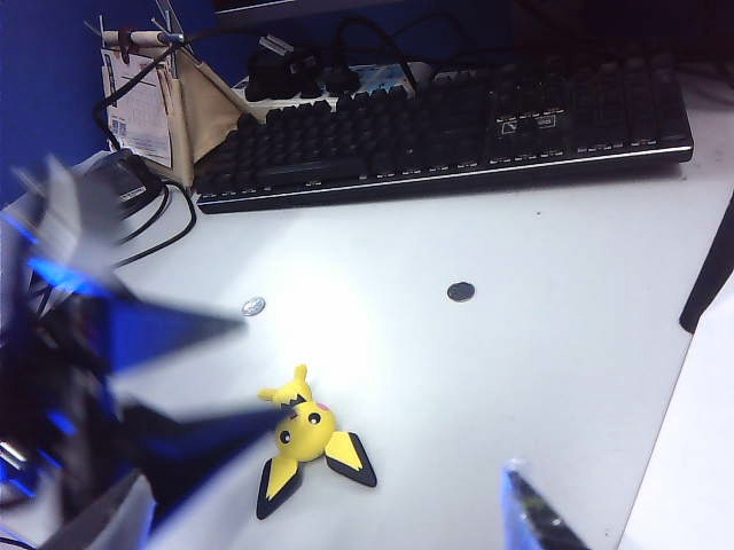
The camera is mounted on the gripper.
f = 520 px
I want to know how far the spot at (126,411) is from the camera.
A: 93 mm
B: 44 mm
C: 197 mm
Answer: C
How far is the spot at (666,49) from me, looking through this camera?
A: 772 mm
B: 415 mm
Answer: B
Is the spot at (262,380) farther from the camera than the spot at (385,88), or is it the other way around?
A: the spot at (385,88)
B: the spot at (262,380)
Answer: A
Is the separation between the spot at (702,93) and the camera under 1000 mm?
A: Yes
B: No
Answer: A
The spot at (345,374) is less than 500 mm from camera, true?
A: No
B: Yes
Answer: B
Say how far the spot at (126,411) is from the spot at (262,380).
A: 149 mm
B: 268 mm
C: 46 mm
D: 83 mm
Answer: A
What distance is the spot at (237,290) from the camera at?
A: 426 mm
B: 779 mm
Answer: A
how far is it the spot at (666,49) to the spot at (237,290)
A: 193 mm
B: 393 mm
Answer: B
